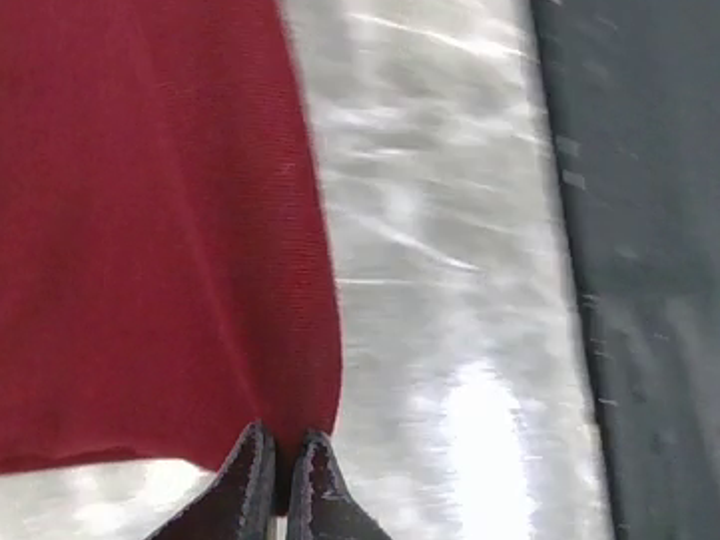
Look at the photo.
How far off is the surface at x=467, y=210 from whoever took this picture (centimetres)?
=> 26.2cm
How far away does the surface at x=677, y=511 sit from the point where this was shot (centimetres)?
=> 25.1cm
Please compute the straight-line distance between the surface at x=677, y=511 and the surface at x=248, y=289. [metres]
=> 0.173m
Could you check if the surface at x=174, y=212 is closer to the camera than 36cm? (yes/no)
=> yes
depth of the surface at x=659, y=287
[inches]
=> 10.2in
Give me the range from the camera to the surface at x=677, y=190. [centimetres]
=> 26.3cm
